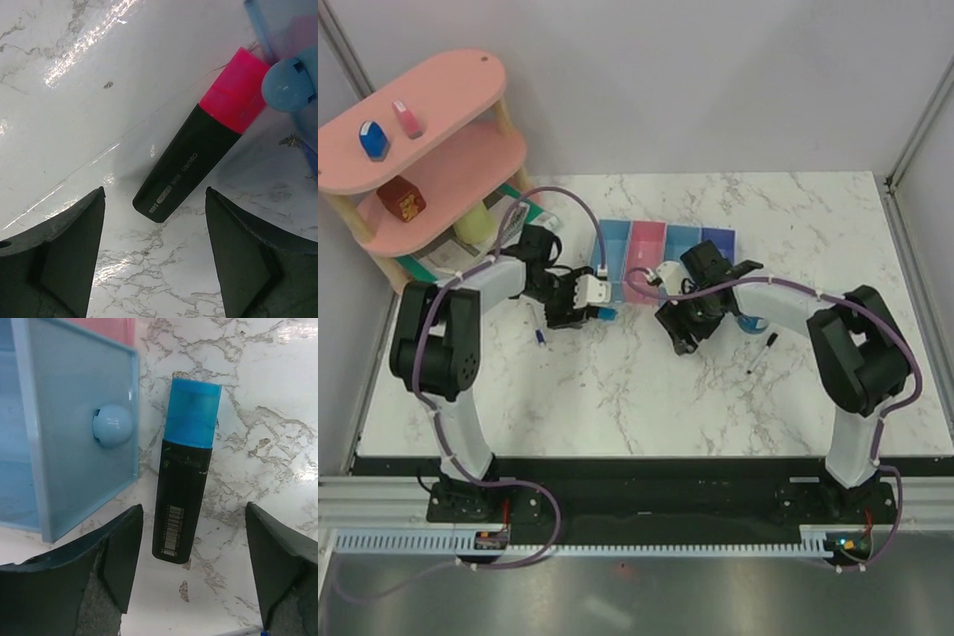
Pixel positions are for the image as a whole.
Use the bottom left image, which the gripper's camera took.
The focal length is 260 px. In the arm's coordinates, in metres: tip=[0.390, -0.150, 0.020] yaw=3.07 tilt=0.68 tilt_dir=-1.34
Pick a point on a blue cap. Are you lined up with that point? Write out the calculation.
Blue cap: pixel (193, 414)
Where the gripper would land if lowered vertically: (193, 510)
Error right in the image ≈ 0.002 m
Error up in the image ≈ 0.053 m
Image right, in the arm's axes = (cos(yaw), sin(yaw)) = (cos(3.07), sin(3.07)) = (-0.997, 0.072)
Image up, in the arm's axes = (-sin(yaw), cos(yaw)) = (-0.072, -0.997)
Move = error right × image right + error up × image up = 0.002 × (-0.997, 0.072) + 0.053 × (-0.072, -0.997) = (-0.006, -0.053) m
Target = tip + move = (0.390, -0.150) + (-0.006, -0.053) = (0.384, -0.203) m
Distance to move = √((-0.006)² + (-0.053)²) = 0.053 m
Lined up (within 0.02 m)? 0.053 ≥ 0.02, so no
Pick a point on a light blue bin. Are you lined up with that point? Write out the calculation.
Light blue bin: pixel (67, 443)
Where the gripper would land if lowered vertically: (193, 510)
Error right in the image ≈ -0.032 m
Error up in the image ≈ 0.044 m
Image right, in the arm's axes = (cos(yaw), sin(yaw)) = (cos(3.07), sin(3.07)) = (-0.997, 0.072)
Image up, in the arm's axes = (-sin(yaw), cos(yaw)) = (-0.072, -0.997)
Move = error right × image right + error up × image up = -0.032 × (-0.997, 0.072) + 0.044 × (-0.072, -0.997) = (0.029, -0.046) m
Target = tip + move = (0.390, -0.150) + (0.029, -0.046) = (0.419, -0.196) m
Distance to move = √(0.029² + (-0.046)²) = 0.054 m
Lined up (within 0.02 m)? 0.054 ≥ 0.02, so no
